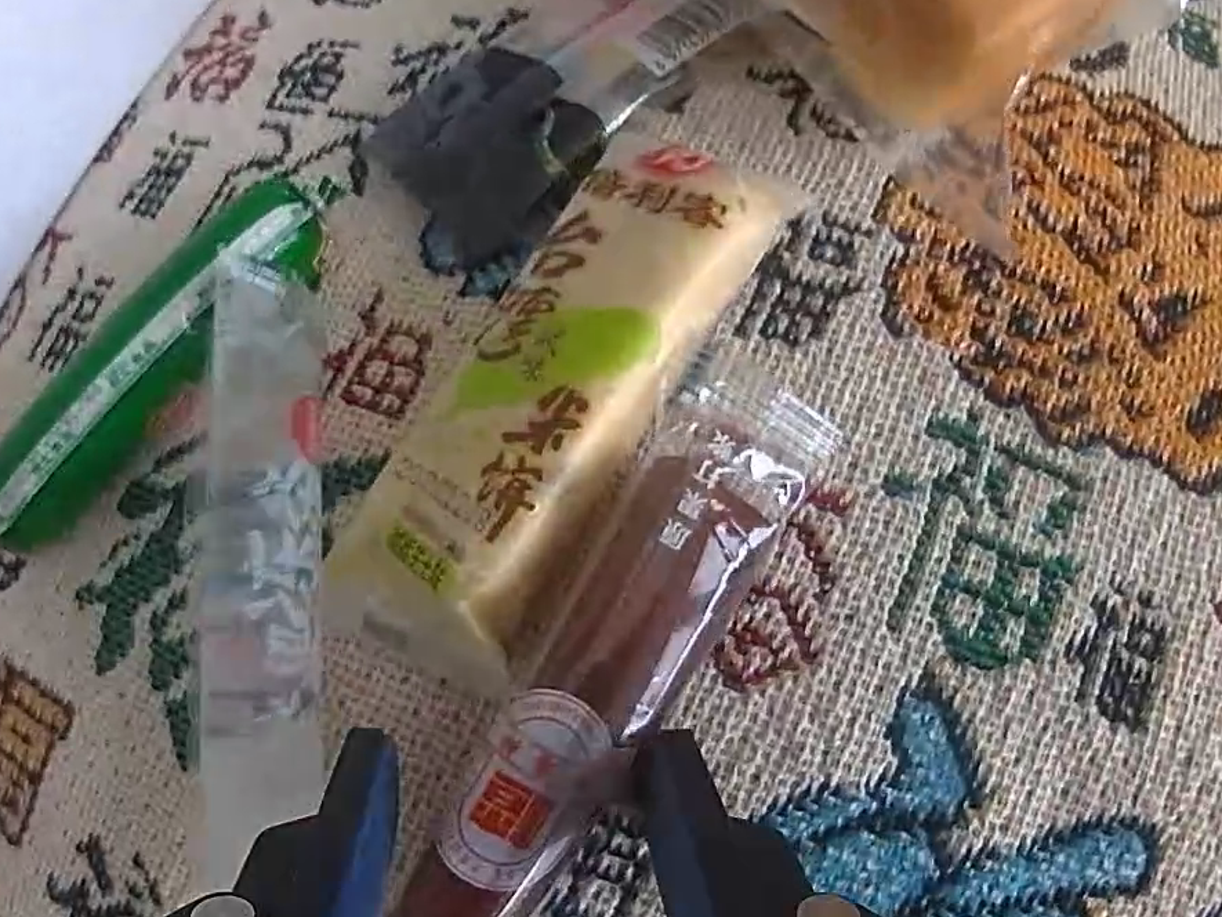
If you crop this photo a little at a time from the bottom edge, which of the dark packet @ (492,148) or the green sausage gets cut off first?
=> the green sausage
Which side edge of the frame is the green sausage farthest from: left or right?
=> right
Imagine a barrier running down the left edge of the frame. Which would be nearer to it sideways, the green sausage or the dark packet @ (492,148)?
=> the green sausage
